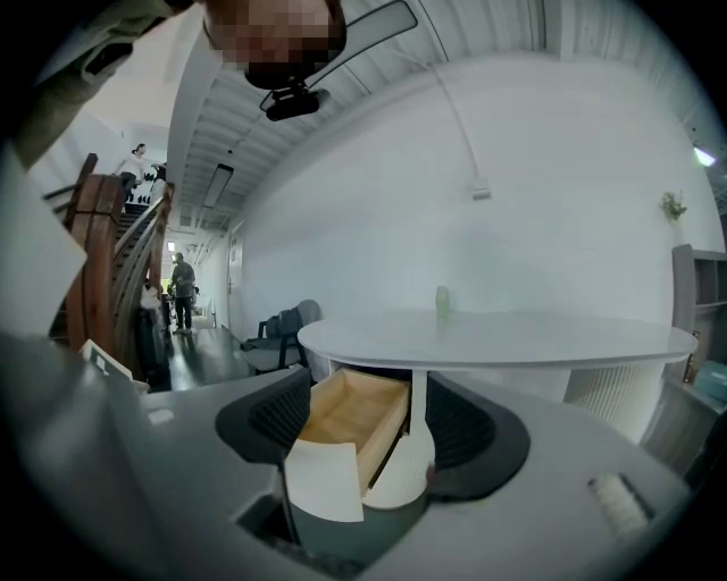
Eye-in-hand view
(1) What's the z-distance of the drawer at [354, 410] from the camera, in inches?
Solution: 17.3 in
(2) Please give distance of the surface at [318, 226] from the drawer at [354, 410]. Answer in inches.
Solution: 48.1 in
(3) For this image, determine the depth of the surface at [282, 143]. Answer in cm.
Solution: 149.8 cm
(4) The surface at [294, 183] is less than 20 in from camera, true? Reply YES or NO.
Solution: NO
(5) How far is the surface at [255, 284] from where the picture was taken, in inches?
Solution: 77.7 in
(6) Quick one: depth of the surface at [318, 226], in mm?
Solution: 1259 mm
